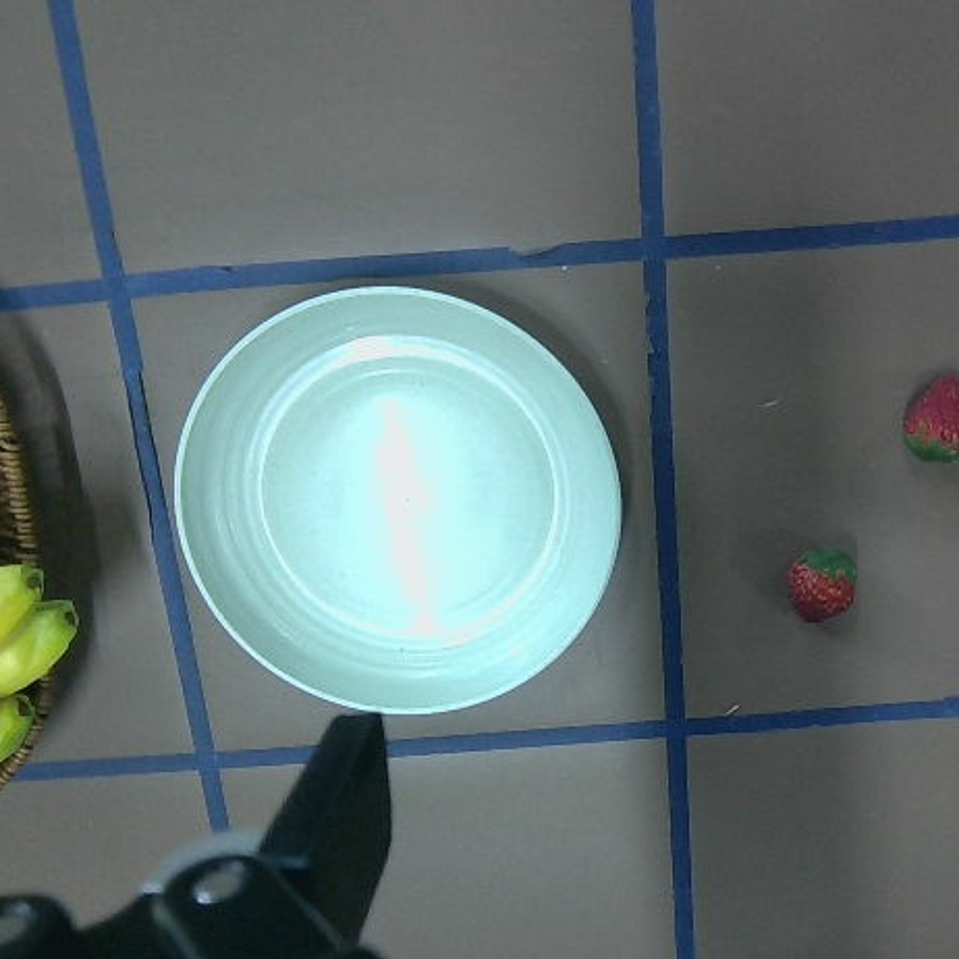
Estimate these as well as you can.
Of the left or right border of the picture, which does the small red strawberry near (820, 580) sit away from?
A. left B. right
A

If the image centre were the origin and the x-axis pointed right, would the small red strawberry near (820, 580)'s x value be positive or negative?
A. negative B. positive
B

